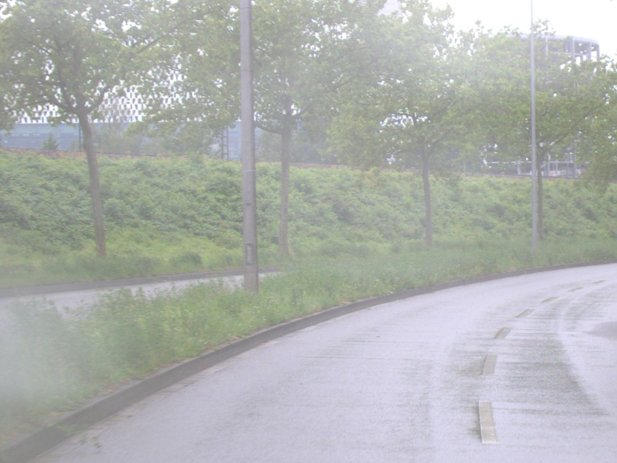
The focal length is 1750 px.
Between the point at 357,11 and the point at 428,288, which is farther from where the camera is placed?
the point at 357,11

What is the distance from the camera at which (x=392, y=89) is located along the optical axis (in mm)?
64659

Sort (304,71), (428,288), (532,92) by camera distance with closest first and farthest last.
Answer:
1. (428,288)
2. (304,71)
3. (532,92)

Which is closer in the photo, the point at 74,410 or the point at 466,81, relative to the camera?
the point at 74,410

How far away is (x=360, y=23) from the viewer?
66060 mm

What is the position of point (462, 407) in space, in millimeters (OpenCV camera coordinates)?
(1349, 1536, 15386)

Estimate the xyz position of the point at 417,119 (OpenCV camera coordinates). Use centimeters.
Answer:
(476, -488, 7671)

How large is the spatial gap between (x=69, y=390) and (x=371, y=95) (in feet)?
179

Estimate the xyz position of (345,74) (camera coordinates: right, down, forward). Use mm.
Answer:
(1328, -5631, 63348)

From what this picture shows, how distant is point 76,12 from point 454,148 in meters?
37.0

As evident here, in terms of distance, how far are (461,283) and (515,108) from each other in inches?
1385

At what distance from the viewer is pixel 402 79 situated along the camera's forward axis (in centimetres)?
6416

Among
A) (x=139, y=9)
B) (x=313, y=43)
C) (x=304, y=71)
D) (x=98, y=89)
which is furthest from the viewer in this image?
(x=304, y=71)

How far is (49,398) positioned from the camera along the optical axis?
1266 cm

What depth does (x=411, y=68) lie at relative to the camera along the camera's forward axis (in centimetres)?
6198

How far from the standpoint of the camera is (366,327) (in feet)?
87.7

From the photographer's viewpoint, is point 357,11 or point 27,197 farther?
point 27,197

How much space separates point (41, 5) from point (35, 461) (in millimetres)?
33378

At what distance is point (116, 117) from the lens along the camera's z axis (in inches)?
1877

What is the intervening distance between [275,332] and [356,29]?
145ft

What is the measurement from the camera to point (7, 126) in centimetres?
5042

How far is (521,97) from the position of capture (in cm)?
7384

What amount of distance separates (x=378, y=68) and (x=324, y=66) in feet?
17.1
